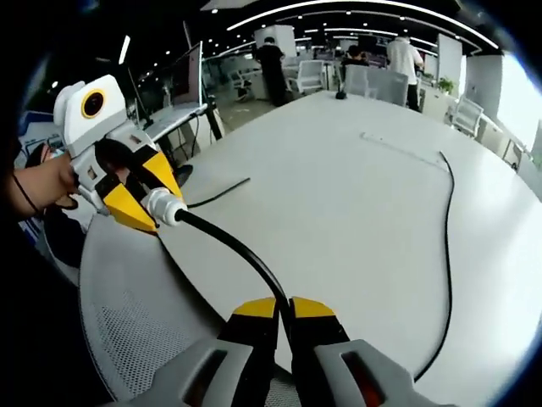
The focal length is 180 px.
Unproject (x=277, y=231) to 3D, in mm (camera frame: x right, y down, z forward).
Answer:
(-2, 36, 301)

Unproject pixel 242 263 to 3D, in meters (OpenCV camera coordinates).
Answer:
(-0.056, 0.083, 0.271)

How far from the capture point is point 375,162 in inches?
15.32

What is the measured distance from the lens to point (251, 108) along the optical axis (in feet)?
10.666

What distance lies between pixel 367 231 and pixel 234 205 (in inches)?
10.11

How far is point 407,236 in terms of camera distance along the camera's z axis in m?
0.247

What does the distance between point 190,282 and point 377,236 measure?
0.328 m

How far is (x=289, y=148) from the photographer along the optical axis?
1.569 feet

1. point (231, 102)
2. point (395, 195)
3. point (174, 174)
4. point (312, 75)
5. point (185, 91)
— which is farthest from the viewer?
point (231, 102)

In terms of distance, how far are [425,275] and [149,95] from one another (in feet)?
17.941

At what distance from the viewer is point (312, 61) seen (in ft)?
6.327

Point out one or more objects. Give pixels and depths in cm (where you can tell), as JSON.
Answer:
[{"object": "gland", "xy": [163, 209], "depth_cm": 9.9}, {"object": "cable", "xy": [239, 248]}]

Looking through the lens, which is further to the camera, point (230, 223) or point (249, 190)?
point (249, 190)

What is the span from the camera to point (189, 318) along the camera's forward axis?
0.214m

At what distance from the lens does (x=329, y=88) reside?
9.687 ft

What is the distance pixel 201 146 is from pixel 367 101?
1.776m

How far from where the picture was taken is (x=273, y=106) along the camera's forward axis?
3110 mm
